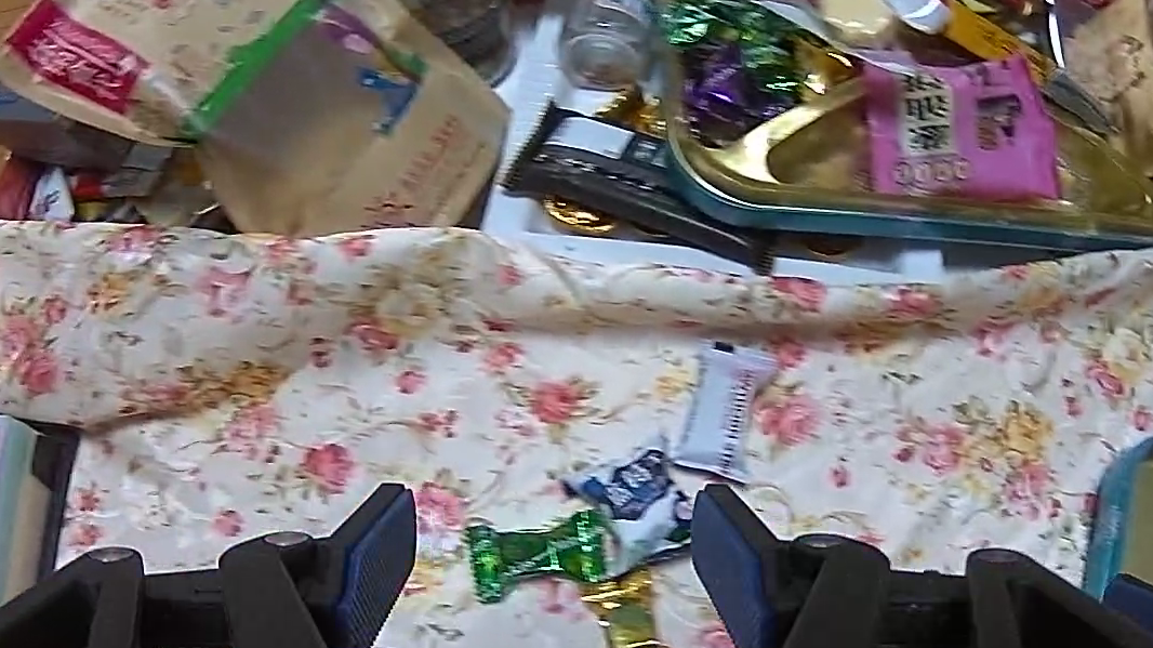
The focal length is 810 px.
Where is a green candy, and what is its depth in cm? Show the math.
Pixel: (572, 547)
Edge pixels: (470, 564), (610, 537)
Span in pixels = √((610 - 470)² + (564 - 537)²) = 143 px
Actual span ≈ 6.1 cm
Distance from the camera = focal length · actual span / span in pixels = 810 · 6.1 / 143 = 34.6 cm
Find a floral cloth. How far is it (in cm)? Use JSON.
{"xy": [241, 386], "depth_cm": 37.1}
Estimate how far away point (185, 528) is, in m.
0.354
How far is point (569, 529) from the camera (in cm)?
33.4
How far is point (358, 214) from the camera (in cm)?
36.3
